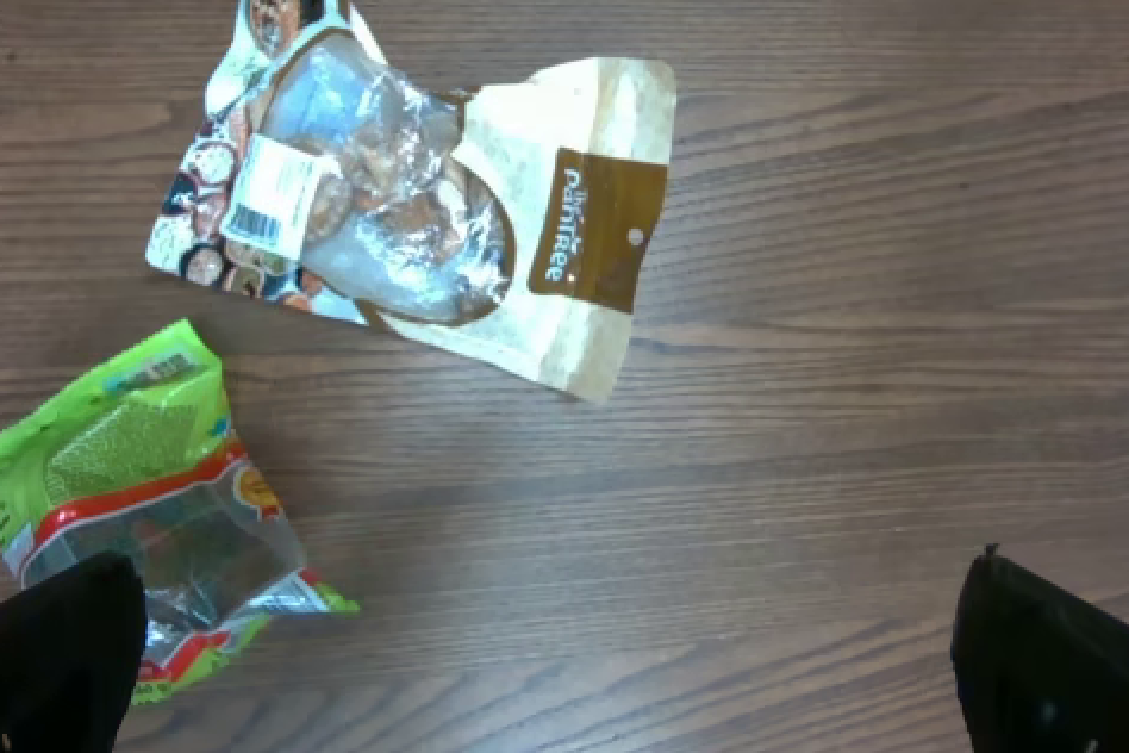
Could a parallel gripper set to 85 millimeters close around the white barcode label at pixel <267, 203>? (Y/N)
Y
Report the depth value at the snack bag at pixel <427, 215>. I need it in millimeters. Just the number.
356
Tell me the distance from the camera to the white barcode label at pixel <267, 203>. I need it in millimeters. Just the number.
342
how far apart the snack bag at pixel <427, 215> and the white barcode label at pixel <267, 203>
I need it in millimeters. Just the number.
70
